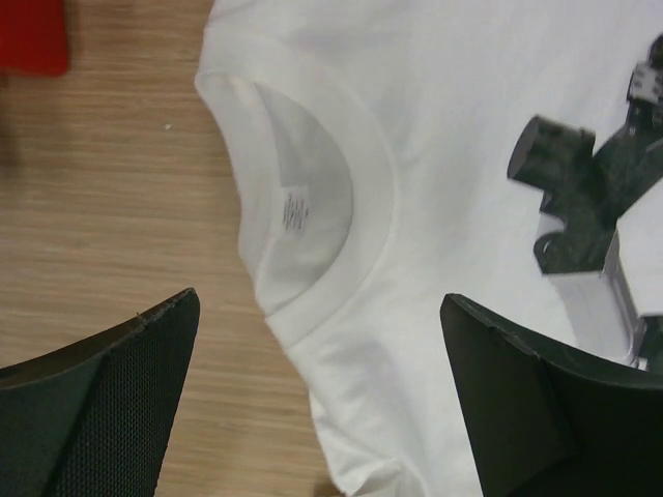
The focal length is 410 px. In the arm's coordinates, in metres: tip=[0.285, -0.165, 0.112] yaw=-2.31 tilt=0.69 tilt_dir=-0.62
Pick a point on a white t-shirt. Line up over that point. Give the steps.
White t-shirt: at (371, 118)
Spot straight below the gripper: (340, 250)
Offset right in the image ≈ 0.016 m
Offset up in the image ≈ 0.076 m
Image right, in the arm's axes = (cos(yaw), sin(yaw)) = (cos(-2.31), sin(-2.31)) = (-0.674, -0.739)
Image up, in the arm's axes = (-sin(yaw), cos(yaw)) = (0.739, -0.674)
Move = offset right × image right + offset up × image up = 0.016 × (-0.674, -0.739) + 0.076 × (0.739, -0.674) = (0.045, -0.063) m
New position = tip + move = (0.285, -0.165) + (0.045, -0.063) = (0.330, -0.228) m
Distance to move = √(0.045² + (-0.063)²) = 0.077 m
Already lined up (within 0.02 m)? 0.077 ≥ 0.02, so no
